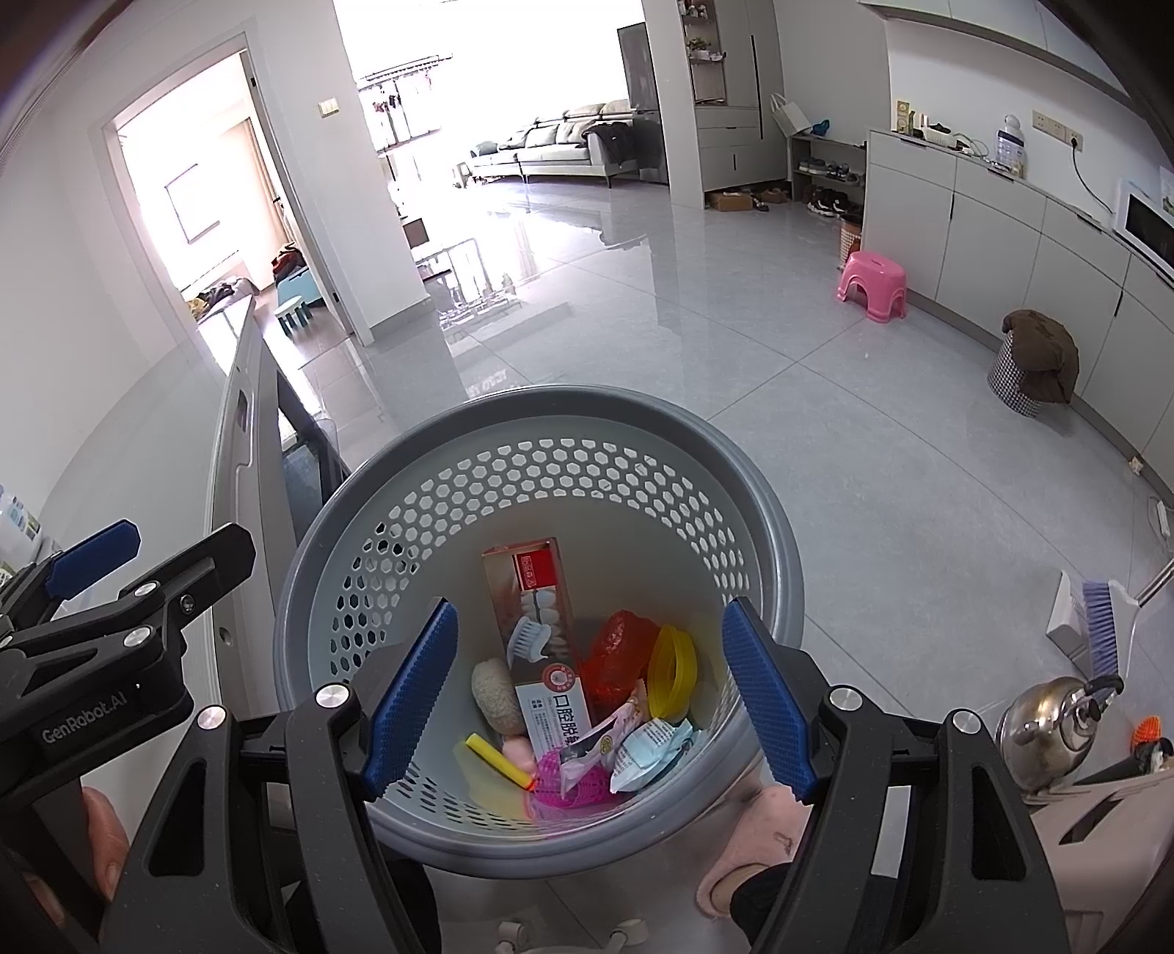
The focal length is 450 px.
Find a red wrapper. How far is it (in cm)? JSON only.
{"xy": [621, 654], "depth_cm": 33.1}
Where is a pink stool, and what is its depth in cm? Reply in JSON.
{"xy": [874, 283], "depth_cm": 144.2}
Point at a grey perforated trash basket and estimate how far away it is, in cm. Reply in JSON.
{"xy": [771, 507], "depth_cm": 18.7}
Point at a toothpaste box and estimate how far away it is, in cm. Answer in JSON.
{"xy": [536, 639], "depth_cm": 31.5}
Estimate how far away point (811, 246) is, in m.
2.101
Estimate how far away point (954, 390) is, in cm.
119.4
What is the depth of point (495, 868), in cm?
11.2
